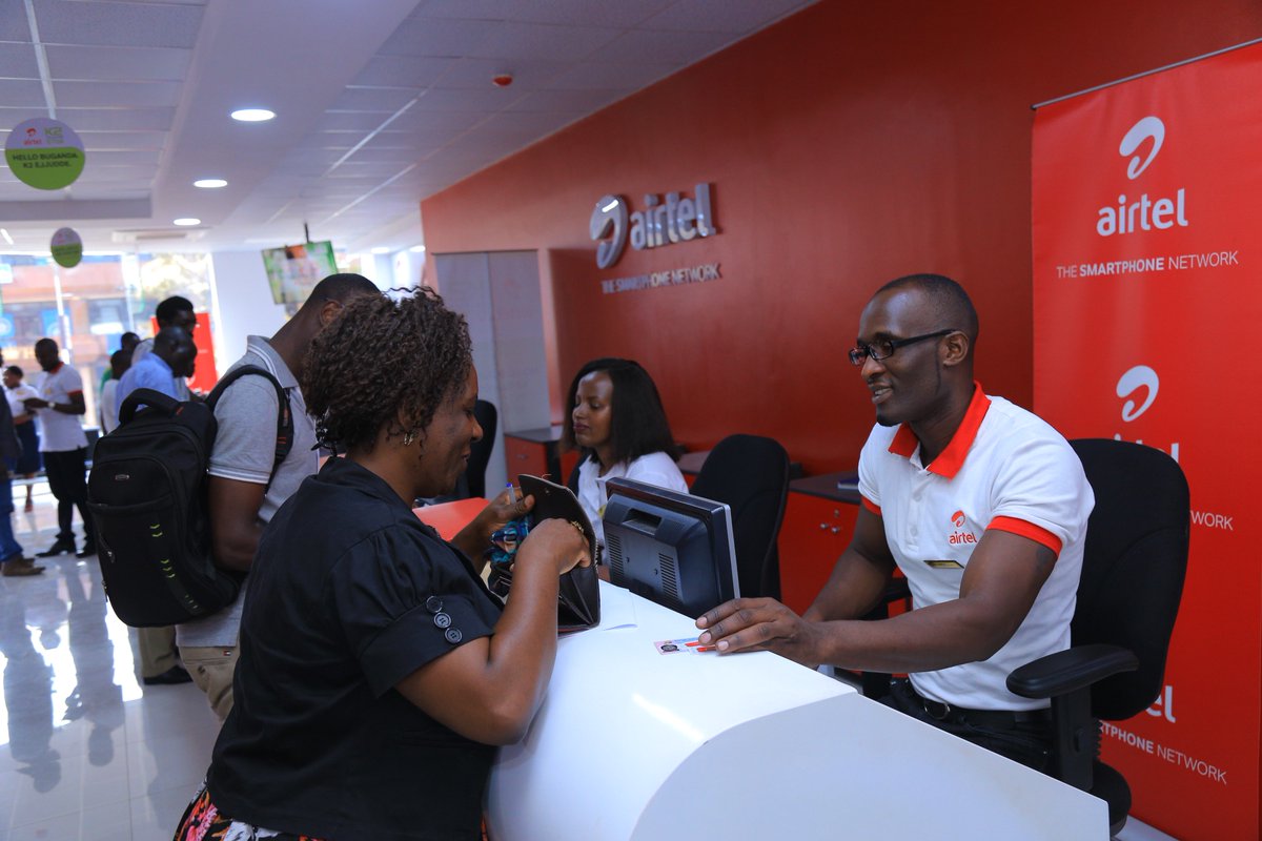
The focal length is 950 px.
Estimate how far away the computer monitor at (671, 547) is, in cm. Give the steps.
Opposite edges: (609, 481), (738, 596)
True size: about 30.0 cm
Apparent size = sqrt((738 - 609)^2 + (596 - 481)^2) = 173 px
Distance from the camera = focal length * true size / apparent size = 950 * 30.0 / 173 = 164.7 cm
